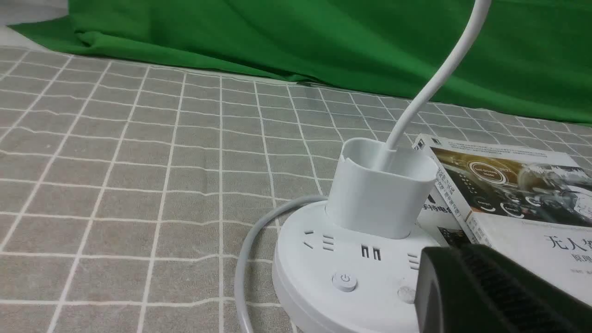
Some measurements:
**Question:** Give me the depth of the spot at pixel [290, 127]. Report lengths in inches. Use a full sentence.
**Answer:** The depth of the spot at pixel [290, 127] is 20.2 inches.

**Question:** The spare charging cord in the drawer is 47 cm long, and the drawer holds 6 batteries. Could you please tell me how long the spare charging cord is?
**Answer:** The spare charging cord is 47 cm long.

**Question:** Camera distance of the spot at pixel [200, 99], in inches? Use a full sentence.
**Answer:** The range from the camera to the spot at pixel [200, 99] is 20.8 inches.

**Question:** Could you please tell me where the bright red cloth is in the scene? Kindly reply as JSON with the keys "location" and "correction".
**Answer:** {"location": "along the back of the scene, behind the flat surface", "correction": "The cloth is green, not red."}

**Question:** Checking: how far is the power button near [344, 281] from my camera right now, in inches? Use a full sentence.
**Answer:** The power button near [344, 281] has a depth from the camera of 10.7 inches.

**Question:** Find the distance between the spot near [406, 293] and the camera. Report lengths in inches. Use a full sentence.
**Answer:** Looking through the camera, the spot near [406, 293] is about 10.8 inches away.

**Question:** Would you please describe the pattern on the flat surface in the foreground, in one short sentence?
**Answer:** It has a grid of pale lines on a grey-brown background, like tiles.

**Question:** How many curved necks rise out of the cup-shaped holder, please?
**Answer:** Just one.

